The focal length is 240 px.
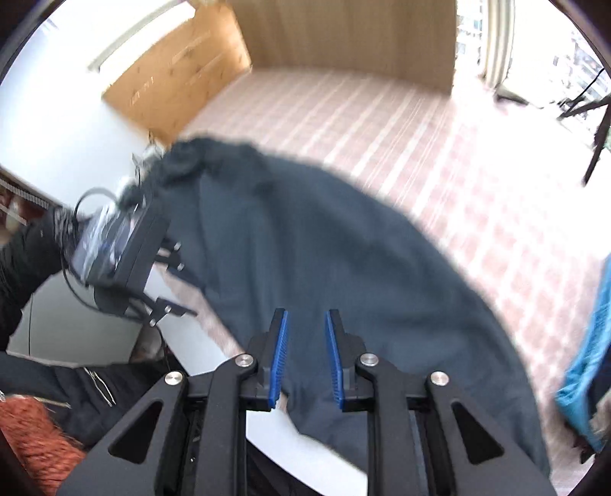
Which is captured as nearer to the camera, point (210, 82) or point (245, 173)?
point (245, 173)

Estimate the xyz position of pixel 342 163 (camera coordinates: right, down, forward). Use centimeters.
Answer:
(5.9, -15.1, 36.4)

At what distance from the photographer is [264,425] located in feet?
0.892

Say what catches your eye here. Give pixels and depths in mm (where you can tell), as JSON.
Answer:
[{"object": "wooden headboard", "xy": [351, 34]}, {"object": "cardboard sheet", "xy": [176, 76], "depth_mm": 462}, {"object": "turquoise cloth", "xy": [588, 359]}, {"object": "orange rug", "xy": [34, 438]}]

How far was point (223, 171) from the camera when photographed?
390mm

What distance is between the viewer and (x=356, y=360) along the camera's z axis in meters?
0.076

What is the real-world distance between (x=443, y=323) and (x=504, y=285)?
108 mm

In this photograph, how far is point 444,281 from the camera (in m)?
0.240

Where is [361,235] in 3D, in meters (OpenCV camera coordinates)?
(0.068, -0.025, 0.283)

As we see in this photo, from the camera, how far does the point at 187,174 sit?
0.423 m

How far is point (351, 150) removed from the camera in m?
0.366

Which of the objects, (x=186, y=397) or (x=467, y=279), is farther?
(x=467, y=279)

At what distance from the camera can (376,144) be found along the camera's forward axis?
1.164ft

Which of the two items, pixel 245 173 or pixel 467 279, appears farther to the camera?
pixel 245 173

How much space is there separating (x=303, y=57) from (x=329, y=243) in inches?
18.52

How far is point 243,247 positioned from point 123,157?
55.8 centimetres

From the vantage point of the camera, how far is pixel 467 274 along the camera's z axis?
9.84 inches

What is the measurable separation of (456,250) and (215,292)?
33.9 centimetres
